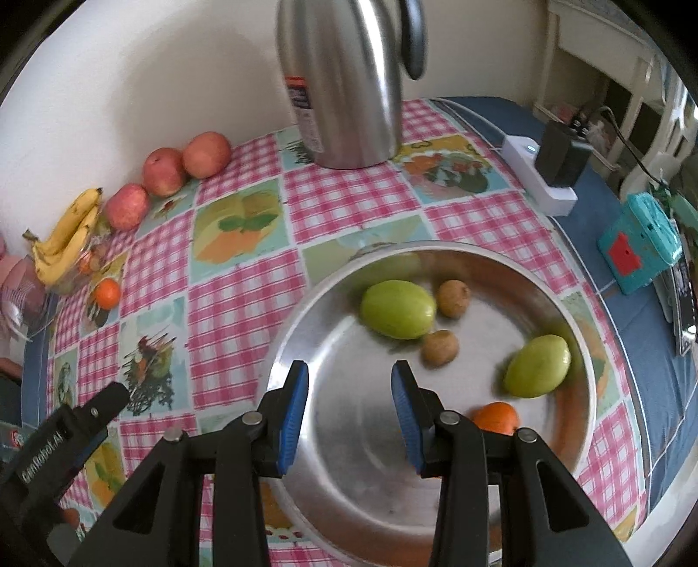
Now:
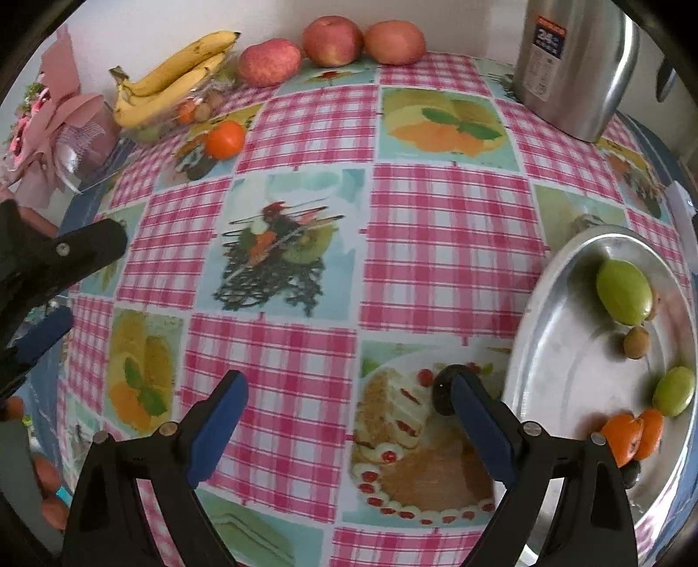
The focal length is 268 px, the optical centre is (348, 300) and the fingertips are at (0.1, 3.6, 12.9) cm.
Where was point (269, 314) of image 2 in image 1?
[153, 413]
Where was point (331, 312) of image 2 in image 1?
[180, 404]
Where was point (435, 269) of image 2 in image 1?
[228, 358]
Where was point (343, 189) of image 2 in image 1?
[174, 316]
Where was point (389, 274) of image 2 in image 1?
[204, 370]
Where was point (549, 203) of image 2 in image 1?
[319, 259]
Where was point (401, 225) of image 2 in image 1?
[205, 333]
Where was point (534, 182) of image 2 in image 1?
[303, 247]
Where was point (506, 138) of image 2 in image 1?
[281, 215]
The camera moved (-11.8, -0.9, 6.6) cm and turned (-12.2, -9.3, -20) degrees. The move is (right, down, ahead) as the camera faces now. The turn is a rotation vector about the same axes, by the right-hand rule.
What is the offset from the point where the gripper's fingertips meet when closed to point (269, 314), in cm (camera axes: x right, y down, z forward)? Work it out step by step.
Same point in image 1: (153, 413)
Lens distortion: too large to triangulate
Depth ≈ 15.9 cm
Right of the camera = (x − centre x) × depth ÷ focal length = (269 − 348) × 15.9 ÷ 268 = -4.7 cm
Down from the camera = (y − centre y) × depth ÷ focal length = (314 − 300) × 15.9 ÷ 268 = 0.8 cm
From the fingertips = (right, down, depth) − fingertips = (-4.7, 0.8, 15.9) − (0.1, 3.6, 12.9) = (-4.8, -2.8, 3.0) cm
Would the fingertips close on that exact spot? no
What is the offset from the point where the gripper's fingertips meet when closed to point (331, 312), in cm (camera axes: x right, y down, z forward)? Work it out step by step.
Same point in image 1: (180, 404)
Lens distortion: too large to triangulate
Depth ≈ 15.3 cm
Right of the camera = (x − centre x) × depth ÷ focal length = (331 − 348) × 15.3 ÷ 268 = -1.0 cm
Down from the camera = (y − centre y) × depth ÷ focal length = (312 − 300) × 15.3 ÷ 268 = 0.7 cm
From the fingertips = (right, down, depth) − fingertips = (-1.0, 0.7, 15.3) − (0.1, 3.6, 12.9) = (-1.1, -2.9, 2.4) cm
Would the fingertips close on that exact spot? no
